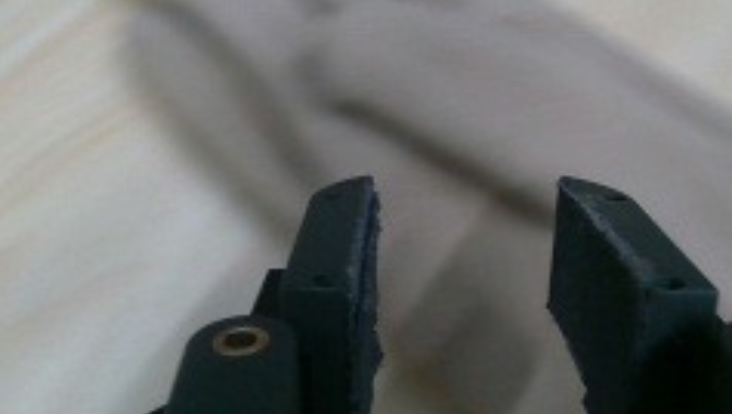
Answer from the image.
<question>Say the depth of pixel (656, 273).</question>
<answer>The distance from the camera to pixel (656, 273) comes out to 2.9 inches.</answer>
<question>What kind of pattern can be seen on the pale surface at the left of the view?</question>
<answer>Faint wood grain</answer>
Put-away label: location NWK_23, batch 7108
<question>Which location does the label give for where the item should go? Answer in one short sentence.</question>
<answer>The label gives the location as NWK_23.</answer>
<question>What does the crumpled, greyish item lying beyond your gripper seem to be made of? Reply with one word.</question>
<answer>Fabric</answer>
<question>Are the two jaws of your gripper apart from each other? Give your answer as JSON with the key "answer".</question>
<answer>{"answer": "yes"}</answer>
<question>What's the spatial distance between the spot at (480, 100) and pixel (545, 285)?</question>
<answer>A string stretched from the spot at (480, 100) to pixel (545, 285) would measure 1.6 inches.</answer>
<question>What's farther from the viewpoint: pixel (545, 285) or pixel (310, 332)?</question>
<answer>Of the pair pixel (545, 285) and pixel (310, 332), the one farther out is pixel (545, 285).</answer>
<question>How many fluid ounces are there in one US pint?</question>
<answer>16 fluid ounces</answer>
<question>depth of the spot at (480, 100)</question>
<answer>Looking through the camera, the spot at (480, 100) is about 5.6 inches away.</answer>
